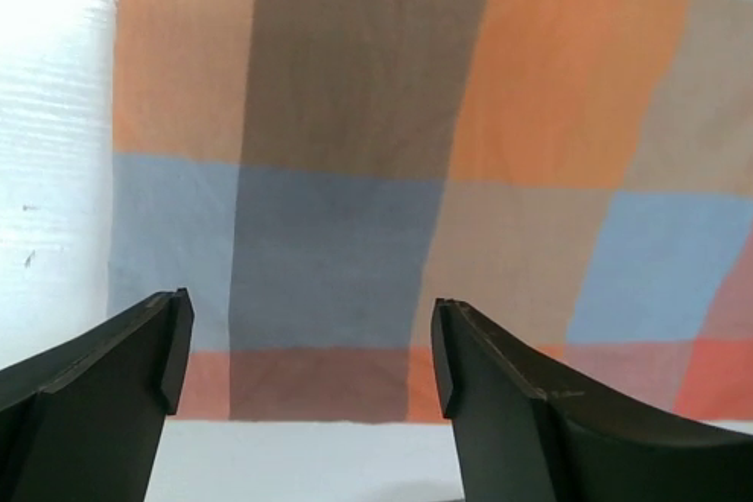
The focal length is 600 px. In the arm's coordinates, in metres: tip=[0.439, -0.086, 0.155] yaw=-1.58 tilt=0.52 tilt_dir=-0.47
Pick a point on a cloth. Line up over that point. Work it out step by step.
Cloth: pixel (522, 96)
Where the gripper would land: (245, 161)
Error right in the picture ≈ 0.132 m
Error up in the picture ≈ 0.024 m
Picture right, in the arm's axes = (cos(yaw), sin(yaw)) = (cos(-1.58), sin(-1.58)) = (-0.009, -1.000)
Picture up, in the arm's axes = (-sin(yaw), cos(yaw)) = (1.000, -0.009)
Move = error right × picture right + error up × picture up = 0.132 × (-0.009, -1.000) + 0.024 × (1.000, -0.009) = (0.023, -0.132) m
New position = tip + move = (0.439, -0.086) + (0.023, -0.132) = (0.462, -0.218) m
Length of the move = √(0.023² + (-0.132)²) = 0.134 m
Lined up to begin with (within 0.02 m)? 0.134 ≥ 0.02, so no
